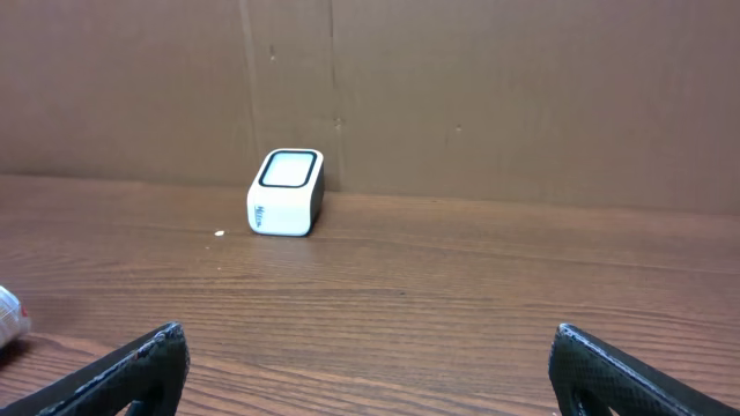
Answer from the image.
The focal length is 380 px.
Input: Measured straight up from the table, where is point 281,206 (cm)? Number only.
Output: 4.5
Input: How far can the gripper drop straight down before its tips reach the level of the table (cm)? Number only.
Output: 18.6
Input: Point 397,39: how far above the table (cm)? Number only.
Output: 24.6
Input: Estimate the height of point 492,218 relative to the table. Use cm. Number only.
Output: 0.0
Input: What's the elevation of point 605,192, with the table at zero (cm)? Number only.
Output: 2.3
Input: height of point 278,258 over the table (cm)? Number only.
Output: 0.0
